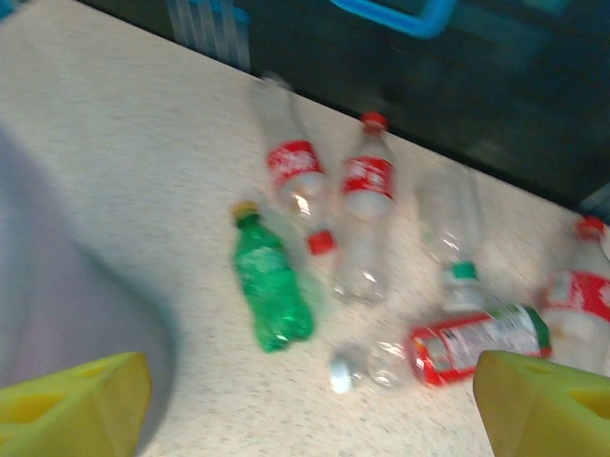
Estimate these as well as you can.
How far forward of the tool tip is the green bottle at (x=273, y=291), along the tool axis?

Roughly 23.5 cm

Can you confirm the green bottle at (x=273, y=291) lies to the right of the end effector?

No

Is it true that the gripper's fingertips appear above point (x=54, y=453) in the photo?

Yes

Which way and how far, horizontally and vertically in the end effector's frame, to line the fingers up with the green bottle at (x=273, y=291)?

Left 3.5 cm, down 14.2 cm

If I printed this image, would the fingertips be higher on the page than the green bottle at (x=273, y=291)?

No

